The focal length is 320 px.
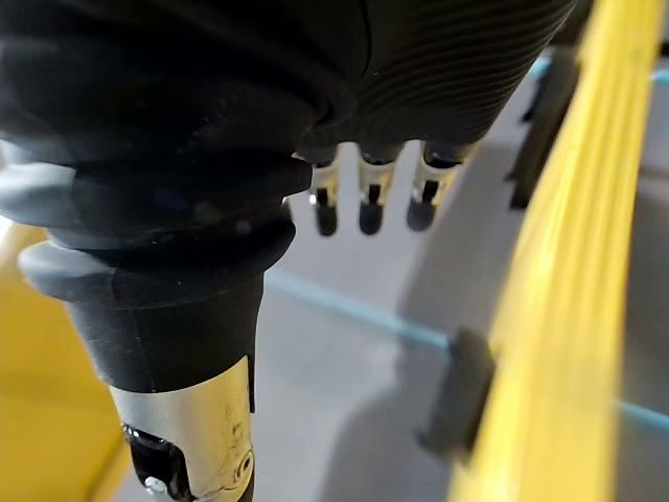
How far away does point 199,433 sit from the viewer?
89 mm

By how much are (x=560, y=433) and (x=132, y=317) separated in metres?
0.19

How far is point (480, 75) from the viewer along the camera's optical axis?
0.230 feet

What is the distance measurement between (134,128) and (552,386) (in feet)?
0.67

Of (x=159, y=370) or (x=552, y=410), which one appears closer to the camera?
(x=159, y=370)

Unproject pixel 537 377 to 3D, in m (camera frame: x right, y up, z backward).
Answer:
(0.111, -0.059, -0.165)

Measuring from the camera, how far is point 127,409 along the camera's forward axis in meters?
0.09

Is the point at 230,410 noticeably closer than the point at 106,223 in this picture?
No

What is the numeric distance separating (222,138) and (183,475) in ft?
0.31

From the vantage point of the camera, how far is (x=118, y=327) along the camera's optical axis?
0.07 meters

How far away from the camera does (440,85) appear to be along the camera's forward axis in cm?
7.1

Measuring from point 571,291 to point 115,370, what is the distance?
21.7cm

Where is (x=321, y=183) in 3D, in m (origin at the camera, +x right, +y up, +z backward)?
(-0.002, 0.039, -0.154)

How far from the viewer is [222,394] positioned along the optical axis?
0.09 m

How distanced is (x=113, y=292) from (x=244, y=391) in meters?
0.05

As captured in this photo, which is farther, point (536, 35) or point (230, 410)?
point (230, 410)

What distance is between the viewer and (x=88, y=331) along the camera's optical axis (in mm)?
73

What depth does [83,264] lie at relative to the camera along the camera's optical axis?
60mm

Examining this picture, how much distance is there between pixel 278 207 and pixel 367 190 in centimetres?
10.9

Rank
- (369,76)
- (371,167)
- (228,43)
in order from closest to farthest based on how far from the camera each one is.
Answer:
(228,43) < (369,76) < (371,167)

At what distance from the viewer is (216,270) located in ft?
0.21

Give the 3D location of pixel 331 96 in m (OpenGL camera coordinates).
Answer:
(0.001, 0.033, -0.063)

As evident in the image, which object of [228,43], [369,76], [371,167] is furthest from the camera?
[371,167]
